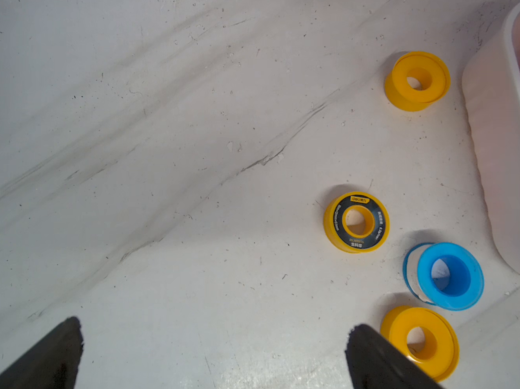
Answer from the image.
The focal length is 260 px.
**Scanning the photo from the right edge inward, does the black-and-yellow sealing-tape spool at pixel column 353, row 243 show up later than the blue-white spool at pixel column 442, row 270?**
Yes

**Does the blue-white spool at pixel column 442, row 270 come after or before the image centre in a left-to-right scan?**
After

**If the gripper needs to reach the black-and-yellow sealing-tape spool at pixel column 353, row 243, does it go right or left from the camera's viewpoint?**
Right

